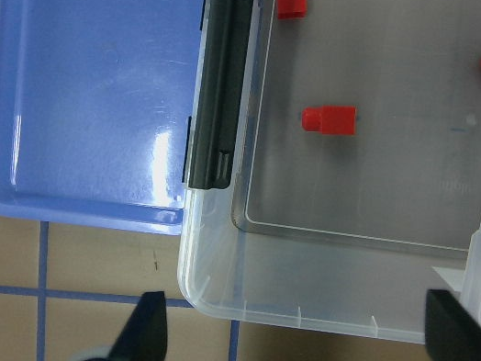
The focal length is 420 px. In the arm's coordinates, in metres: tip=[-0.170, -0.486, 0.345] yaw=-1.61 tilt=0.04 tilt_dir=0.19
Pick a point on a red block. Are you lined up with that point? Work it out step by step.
Red block: at (329, 119)
Where the gripper would land: (278, 170)
Gap right in the picture ~ 0.055 m
Gap up in the picture ~ 0.060 m
Picture right, in the arm's axes = (cos(yaw), sin(yaw)) = (cos(-1.61), sin(-1.61)) = (-0.039, -0.999)
Picture up, in the arm's axes = (-sin(yaw), cos(yaw)) = (0.999, -0.039)
Move = gap right * picture right + gap up * picture up = 0.055 * (-0.039, -0.999) + 0.060 * (0.999, -0.039) = (0.058, -0.057) m
Goal = tip + move = (-0.170, -0.486) + (0.058, -0.057) = (-0.112, -0.543) m
Distance to move = sqrt(0.058**2 + (-0.057)**2) = 0.081 m
Lined up (within 0.02 m)? 0.081 >= 0.02, so no
